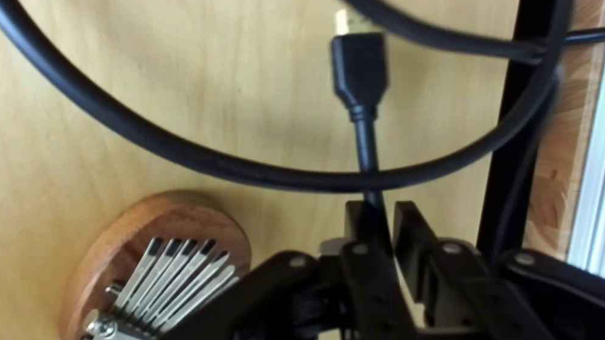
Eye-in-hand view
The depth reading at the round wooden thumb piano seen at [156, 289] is 14.2 cm.
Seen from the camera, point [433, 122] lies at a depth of 22.4 cm.
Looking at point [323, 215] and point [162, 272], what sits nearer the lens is point [162, 272].
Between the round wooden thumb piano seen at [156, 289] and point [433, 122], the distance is 15.3 cm.
